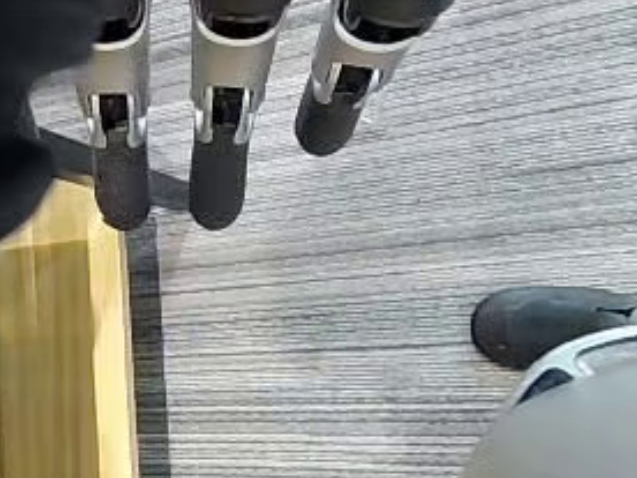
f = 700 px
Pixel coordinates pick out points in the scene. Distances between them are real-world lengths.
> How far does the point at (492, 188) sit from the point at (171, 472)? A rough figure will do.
approx 37 cm
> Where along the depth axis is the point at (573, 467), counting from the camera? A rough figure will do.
The camera is 17 cm from the point at (573, 467).
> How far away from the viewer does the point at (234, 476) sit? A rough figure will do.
That's 61 cm.
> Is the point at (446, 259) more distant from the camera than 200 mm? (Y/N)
Y
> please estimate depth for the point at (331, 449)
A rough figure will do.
Maybe 59 cm.
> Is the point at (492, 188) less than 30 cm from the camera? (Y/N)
N
